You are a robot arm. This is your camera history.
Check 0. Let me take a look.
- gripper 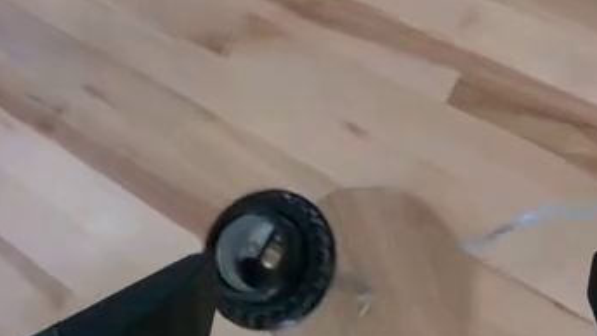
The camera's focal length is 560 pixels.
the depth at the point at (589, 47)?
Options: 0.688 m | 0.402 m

0.402 m

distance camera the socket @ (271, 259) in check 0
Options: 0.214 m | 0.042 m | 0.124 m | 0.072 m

0.214 m

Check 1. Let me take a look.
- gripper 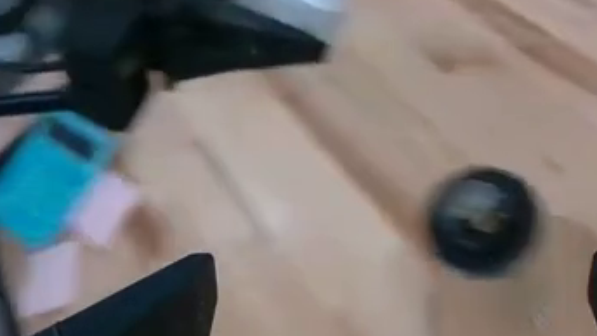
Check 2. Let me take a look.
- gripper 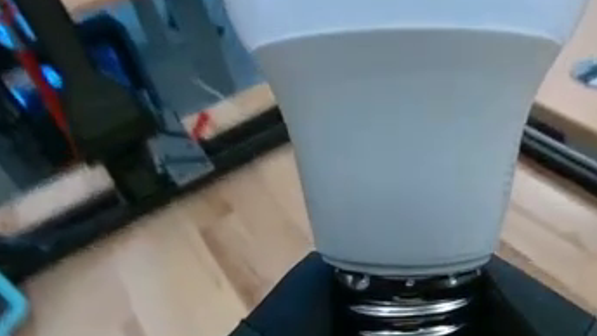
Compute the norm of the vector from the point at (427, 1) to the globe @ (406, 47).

0.006 m

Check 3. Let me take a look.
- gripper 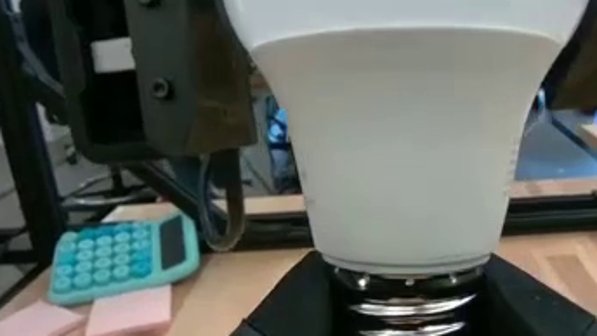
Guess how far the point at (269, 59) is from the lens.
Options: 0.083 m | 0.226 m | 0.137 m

0.083 m

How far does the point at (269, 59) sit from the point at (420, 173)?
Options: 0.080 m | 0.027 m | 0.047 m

0.027 m

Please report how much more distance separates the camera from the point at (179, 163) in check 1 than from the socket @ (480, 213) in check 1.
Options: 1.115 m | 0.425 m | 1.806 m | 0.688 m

0.425 m

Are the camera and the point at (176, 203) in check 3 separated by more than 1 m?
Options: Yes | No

No

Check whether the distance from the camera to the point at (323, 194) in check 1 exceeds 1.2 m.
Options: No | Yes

No

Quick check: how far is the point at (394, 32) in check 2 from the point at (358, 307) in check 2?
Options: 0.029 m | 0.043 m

0.043 m

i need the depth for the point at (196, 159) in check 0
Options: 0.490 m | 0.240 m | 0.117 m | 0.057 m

0.490 m

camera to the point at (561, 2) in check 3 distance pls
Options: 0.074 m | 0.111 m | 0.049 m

0.074 m

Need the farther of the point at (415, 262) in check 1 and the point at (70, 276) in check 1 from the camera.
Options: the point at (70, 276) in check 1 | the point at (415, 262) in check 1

the point at (70, 276) in check 1

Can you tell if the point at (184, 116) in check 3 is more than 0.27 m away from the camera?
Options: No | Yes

No

